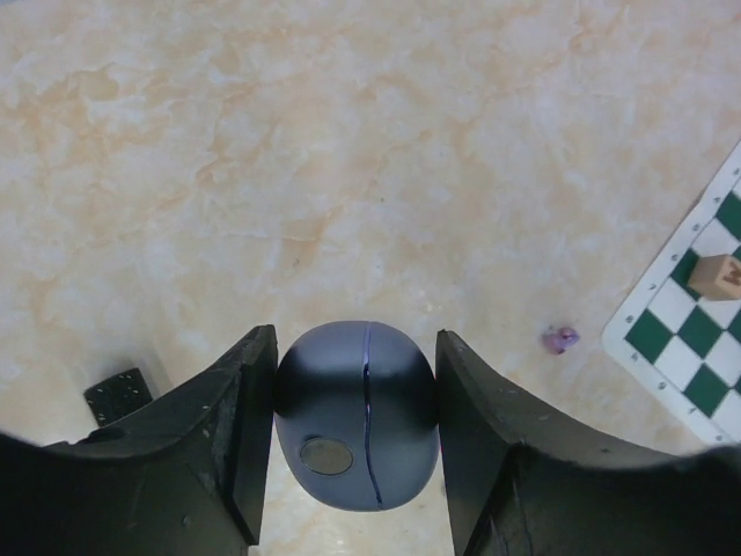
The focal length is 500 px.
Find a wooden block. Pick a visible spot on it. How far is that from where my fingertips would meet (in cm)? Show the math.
Where the fingertips would meet: pixel (354, 343), depth ≈ 14.9 cm
Wooden block: pixel (719, 280), depth ≈ 42.3 cm
Forward = object depth - fingertip depth = 42.3 - 14.9 = 27.4 cm
Right of the fingertips ≈ 31.2 cm
Down from the fingertips ≈ -1.7 cm
Total distance = √(forward² + right² + down²) = √(27.4² + 31.2² + (-1.7)²) = 41.6 cm
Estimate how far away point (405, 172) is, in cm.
41.5
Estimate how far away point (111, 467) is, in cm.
5.2
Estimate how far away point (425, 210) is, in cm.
41.5
